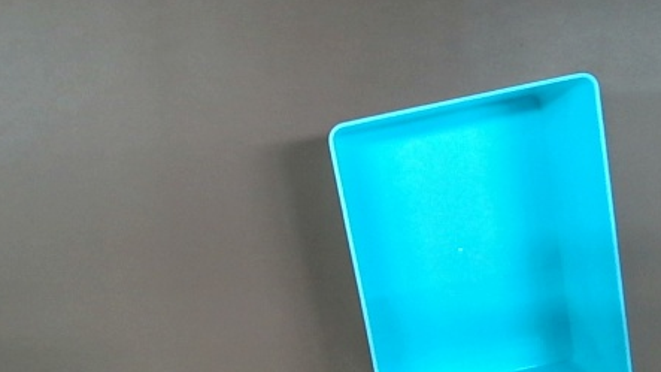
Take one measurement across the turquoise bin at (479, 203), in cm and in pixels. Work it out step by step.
Actual size ≈ 25.3 cm
Opposite edges: (359, 289), (615, 238)
Apparent size = √((615 − 359)² + (289 − 238)²) = 261 px
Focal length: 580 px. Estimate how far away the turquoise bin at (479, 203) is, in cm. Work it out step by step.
Distance from the camera = focal length × actual size ÷ apparent size = 580 × 25.3 ÷ 261 = 56.2 cm
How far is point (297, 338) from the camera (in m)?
0.638
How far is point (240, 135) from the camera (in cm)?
60.2
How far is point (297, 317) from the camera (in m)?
0.634
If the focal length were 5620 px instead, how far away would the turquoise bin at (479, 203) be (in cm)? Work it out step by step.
Distance from the camera = focal length × actual size ÷ apparent size = 5620 × 25.3 ÷ 261 = 544.8 cm
